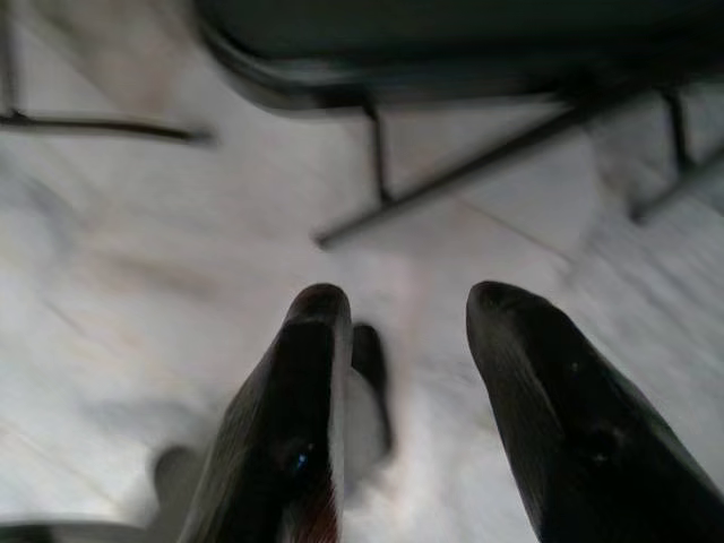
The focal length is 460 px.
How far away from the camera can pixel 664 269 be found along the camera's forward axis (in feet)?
2.105

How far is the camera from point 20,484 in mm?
686

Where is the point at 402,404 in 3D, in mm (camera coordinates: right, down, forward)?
(54, 193, 650)

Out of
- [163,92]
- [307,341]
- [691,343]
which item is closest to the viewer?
[307,341]

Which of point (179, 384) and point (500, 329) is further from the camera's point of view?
point (179, 384)

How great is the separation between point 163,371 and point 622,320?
0.667 meters

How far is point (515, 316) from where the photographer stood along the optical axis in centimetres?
7.8

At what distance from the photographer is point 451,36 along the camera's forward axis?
0.768 ft

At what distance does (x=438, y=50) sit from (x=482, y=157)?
5.37 inches

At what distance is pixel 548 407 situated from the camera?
63mm

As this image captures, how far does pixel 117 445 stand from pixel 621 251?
787mm

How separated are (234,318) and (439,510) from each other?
39.8 cm

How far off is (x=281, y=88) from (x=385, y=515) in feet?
1.964

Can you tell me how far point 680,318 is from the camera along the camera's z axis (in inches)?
25.01

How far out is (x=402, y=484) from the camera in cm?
64.3

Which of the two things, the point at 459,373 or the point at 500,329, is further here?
the point at 459,373

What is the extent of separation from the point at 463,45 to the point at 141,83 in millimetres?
792

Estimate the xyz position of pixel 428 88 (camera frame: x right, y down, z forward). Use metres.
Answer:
(0.035, -0.097, 0.247)

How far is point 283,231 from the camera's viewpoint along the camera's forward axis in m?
0.680

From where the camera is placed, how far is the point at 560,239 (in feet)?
2.146

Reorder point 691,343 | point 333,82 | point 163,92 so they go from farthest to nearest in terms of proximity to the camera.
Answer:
point 163,92 → point 691,343 → point 333,82

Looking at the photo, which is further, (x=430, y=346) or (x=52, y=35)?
(x=52, y=35)

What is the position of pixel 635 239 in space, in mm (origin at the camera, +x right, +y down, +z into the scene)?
(384, -41, 647)
